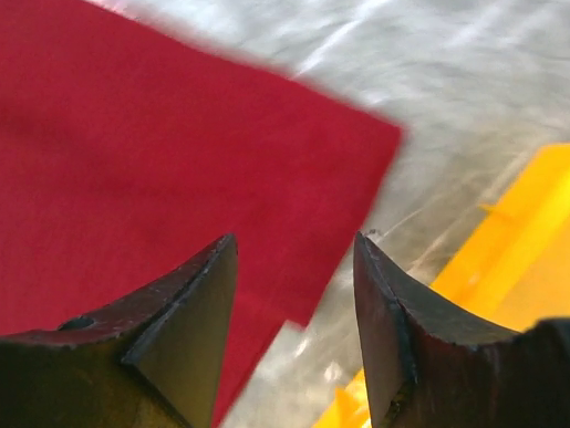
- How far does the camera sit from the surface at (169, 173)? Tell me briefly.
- Along the camera's viewing axis, the surface at (169, 173) is 21.7 cm out.
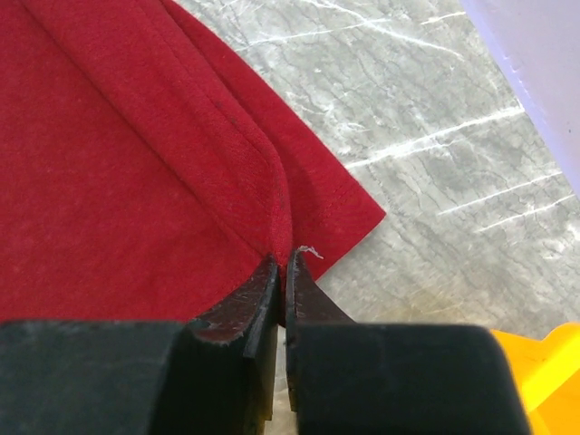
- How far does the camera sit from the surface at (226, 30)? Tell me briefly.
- Along the camera's viewing axis, the surface at (226, 30) is 18.2 cm out.
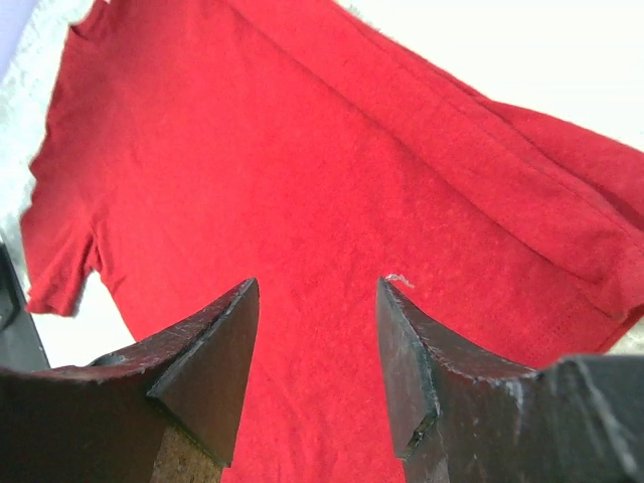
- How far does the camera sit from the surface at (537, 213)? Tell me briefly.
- Along the camera's viewing axis, the surface at (537, 213) is 21.6 cm out.
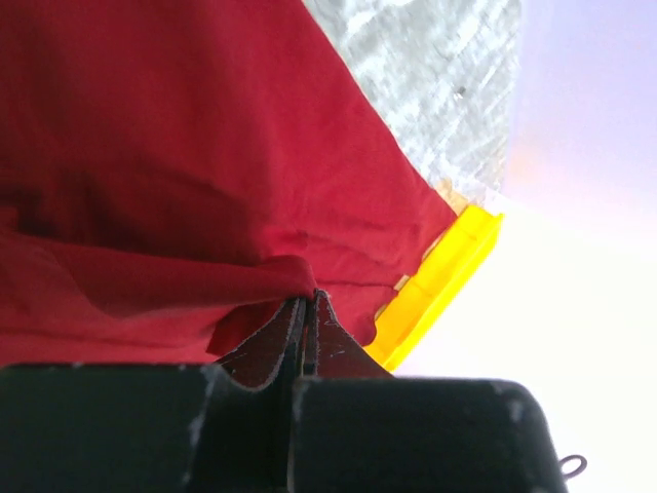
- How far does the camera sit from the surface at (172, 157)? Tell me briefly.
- Along the camera's viewing axis, the surface at (172, 157) is 16.4 cm out.
